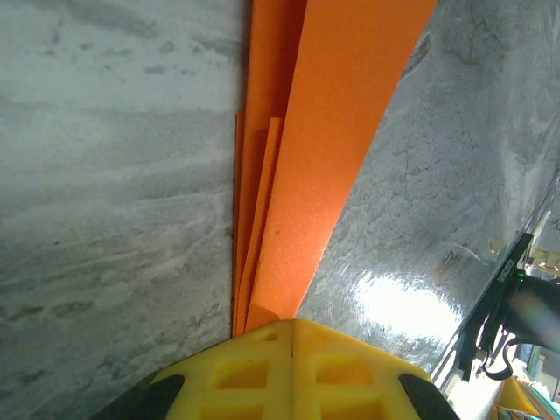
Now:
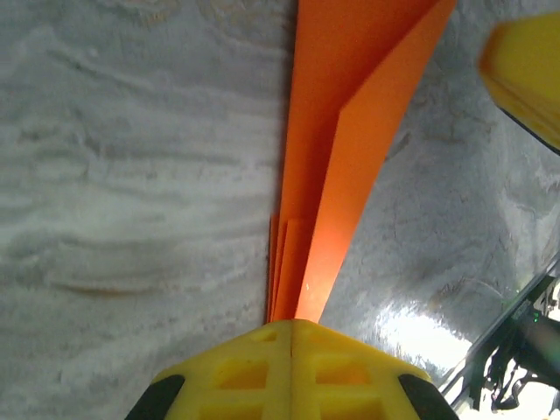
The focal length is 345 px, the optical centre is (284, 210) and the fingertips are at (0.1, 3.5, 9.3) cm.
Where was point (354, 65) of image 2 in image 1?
out of view
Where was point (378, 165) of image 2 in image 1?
[394, 81]
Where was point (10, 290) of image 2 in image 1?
out of view
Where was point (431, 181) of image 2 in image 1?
[446, 116]
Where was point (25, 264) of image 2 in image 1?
out of view
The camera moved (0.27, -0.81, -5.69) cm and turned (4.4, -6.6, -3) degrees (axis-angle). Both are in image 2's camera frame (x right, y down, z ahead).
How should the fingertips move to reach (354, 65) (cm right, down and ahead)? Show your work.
In image 1: out of view, so can't triangulate
Estimated depth ≈ 12.5 cm
Right of the camera = (x - centre x) · depth / focal length = (354 - 284) · 12.5 / 345 = 2.5 cm
Down from the camera = (y - centre y) · depth / focal length = (65 - 210) · 12.5 / 345 = -5.3 cm
From the fingertips = (right, down, depth) - fingertips = (2.5, -5.3, 12.5) - (0.1, 3.5, 9.3) = (2.4, -8.8, 3.2) cm
Between the fingers? no
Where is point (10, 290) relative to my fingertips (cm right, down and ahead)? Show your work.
In image 1: out of view, so can't triangulate
Estimated depth ≈ 8.0 cm
Right of the camera = (x - centre x) · depth / focal length = (10 - 284) · 8.0 / 345 = -6.4 cm
Down from the camera = (y - centre y) · depth / focal length = (290 - 210) · 8.0 / 345 = 1.9 cm
From the fingertips = (right, down, depth) - fingertips = (-6.4, 1.9, 8.0) - (0.1, 3.5, 9.3) = (-6.5, -1.6, -1.3) cm
Between the fingers? no
